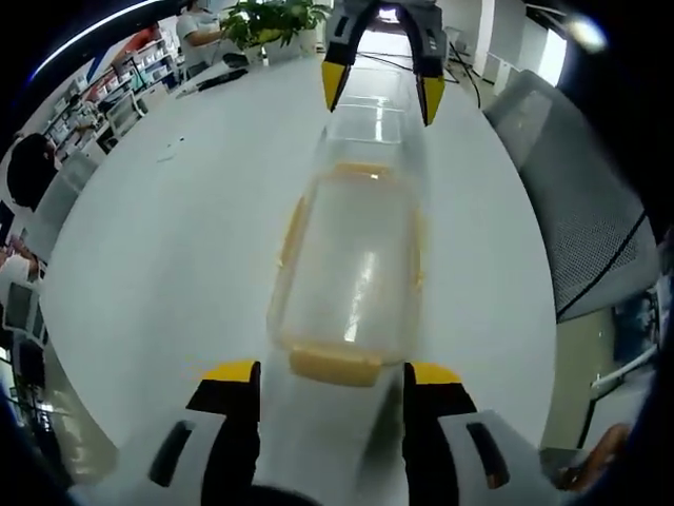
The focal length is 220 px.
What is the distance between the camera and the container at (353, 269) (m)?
I'd estimate 0.178 metres.
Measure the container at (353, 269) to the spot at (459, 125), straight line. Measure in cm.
~31.6 centimetres
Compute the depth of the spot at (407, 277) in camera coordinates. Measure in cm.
Somewhere near 17.2 centimetres.
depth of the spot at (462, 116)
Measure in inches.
The camera is 11.5 inches from the spot at (462, 116).
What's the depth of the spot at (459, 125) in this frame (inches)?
Estimated at 10.8 inches.
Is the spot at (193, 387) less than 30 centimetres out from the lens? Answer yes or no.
yes
